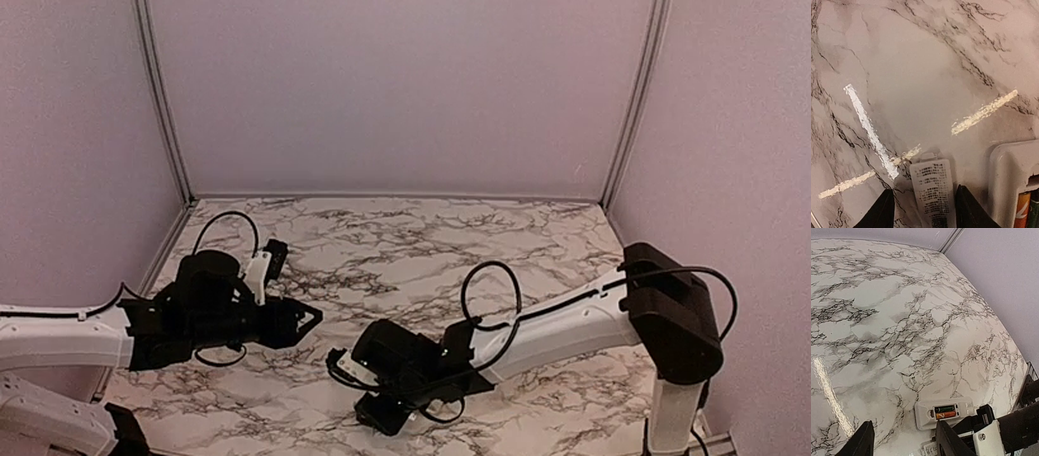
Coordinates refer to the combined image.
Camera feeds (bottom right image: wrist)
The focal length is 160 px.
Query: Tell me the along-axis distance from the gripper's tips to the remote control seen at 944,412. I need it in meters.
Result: About 0.116 m.
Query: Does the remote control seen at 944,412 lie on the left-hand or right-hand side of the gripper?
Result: Right.
